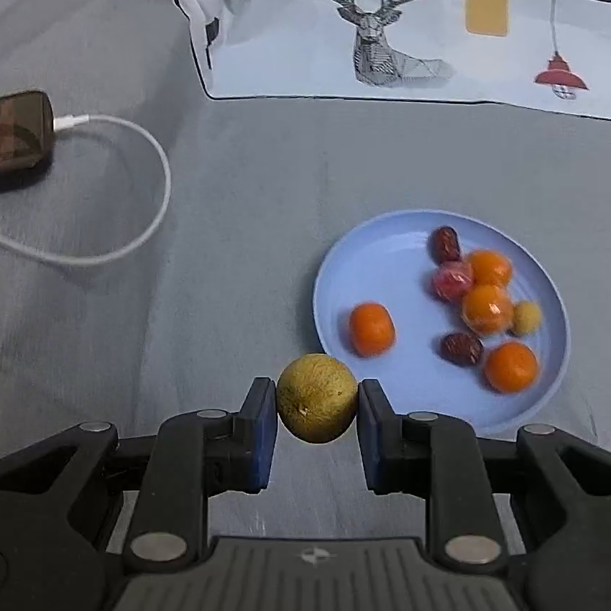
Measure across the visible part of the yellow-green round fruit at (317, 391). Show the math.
Physical span ~ 2.4 cm
Endpoints: (317, 353), (317, 443)
Apparent span = 443 - 353 = 90 px
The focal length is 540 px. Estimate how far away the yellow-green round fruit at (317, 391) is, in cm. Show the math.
Distance = focal length * physical span / apparent span = 540 * 2.4 / 90 = 14.4 cm
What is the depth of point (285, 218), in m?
0.460
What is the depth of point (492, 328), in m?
0.372
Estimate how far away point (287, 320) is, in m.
0.395
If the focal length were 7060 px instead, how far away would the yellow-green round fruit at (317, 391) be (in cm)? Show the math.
Distance = focal length * physical span / apparent span = 7060 * 2.4 / 90 = 188.3 cm
